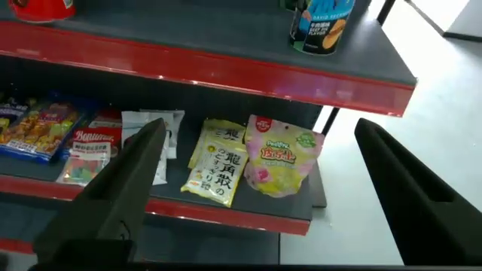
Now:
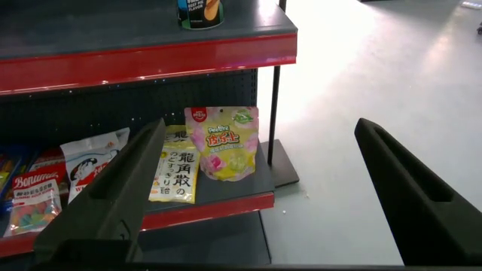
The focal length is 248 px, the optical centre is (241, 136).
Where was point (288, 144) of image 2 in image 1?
[325, 166]
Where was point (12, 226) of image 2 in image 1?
[65, 174]
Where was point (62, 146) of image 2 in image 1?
[122, 113]
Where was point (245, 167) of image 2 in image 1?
[290, 188]
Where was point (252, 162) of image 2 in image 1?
[298, 185]
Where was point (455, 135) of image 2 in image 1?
out of view
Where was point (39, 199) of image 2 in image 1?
[92, 156]
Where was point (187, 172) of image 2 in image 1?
[231, 174]
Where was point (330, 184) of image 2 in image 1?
[357, 220]
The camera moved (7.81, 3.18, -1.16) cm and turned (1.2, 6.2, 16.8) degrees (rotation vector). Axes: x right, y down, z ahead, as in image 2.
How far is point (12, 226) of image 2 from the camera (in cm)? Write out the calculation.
Match in image 1: (65, 174)
Lens distortion: small
Corrected for the turn = (65, 174) rotated by (-1.2, -6.2, -16.8) degrees = (42, 241)
Parallax in x = 42 - 12 = 30 px
Pixels from centre = 42 - 241 = -199 px
Depth = (focal length · move right - pixels from centre · move ahead) / parallax = (248 · 7.81 - (-199) · (-1.16)) / 30 = (1936.88 - 230.84) / 30 = 1706.04 / 30 = 56.9 cm
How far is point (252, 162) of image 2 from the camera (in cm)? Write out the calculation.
Match in image 1: (298, 185)
Lens distortion: small
Corrected for the turn = (298, 185) rotated by (-1.2, -6.2, -16.8) degrees = (283, 175)
Parallax in x = 283 - 252 = 31 px
Pixels from centre = 283 - 241 = 42 px
Depth = (focal length · move right - pixels from centre · move ahead) / parallax = (248 · 7.81 - 42 · (-1.16)) / 31 = (1936.88 - (-48.72)) / 31 = 1985.6 / 31 = 64.1 cm
